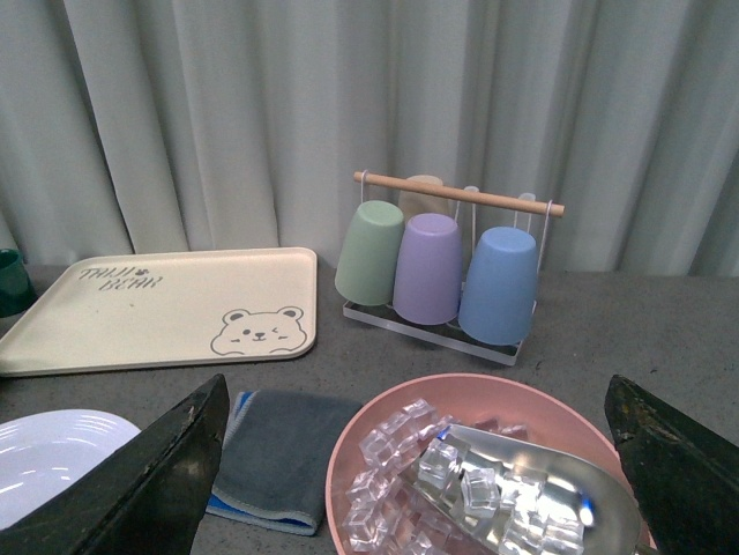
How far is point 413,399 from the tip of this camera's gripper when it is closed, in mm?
269

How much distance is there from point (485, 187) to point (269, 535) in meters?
0.556

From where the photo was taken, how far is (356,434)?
326 mm

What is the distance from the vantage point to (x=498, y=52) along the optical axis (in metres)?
0.612

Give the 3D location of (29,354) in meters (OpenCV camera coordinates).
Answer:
(-0.411, 0.086, 0.550)

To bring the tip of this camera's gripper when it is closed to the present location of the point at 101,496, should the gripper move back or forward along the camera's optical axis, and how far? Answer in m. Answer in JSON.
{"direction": "back", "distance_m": 0.035}

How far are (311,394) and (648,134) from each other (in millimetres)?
560

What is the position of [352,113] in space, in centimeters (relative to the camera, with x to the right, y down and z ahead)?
(-2.3, -22.5, 61.1)

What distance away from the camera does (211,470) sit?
0.091m

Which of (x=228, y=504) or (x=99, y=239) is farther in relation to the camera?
(x=99, y=239)

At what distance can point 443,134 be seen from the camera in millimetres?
633

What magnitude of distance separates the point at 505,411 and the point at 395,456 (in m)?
0.100

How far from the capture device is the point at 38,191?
2.199ft

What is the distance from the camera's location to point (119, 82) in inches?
22.65

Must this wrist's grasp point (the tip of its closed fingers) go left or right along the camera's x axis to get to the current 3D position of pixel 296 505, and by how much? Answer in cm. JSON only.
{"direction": "left", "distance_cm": 6.7}

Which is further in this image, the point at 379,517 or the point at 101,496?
the point at 379,517

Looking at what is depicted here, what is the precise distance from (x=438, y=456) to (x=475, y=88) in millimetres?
494

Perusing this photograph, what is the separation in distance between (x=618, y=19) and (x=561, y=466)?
56.7 cm

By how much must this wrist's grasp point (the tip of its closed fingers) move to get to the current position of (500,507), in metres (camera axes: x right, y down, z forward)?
(0.075, 0.119, 0.188)

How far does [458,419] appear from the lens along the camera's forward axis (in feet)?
1.201

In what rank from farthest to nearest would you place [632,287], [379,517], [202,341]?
[632,287] > [202,341] > [379,517]

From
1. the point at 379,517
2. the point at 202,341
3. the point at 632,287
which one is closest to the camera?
the point at 379,517

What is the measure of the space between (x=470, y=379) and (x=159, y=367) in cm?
36.5

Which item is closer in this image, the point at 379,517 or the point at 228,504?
the point at 379,517

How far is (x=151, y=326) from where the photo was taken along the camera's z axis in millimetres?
592

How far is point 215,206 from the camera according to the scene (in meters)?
0.694

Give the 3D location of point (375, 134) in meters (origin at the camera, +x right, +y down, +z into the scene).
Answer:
(0.008, -0.207, 0.641)
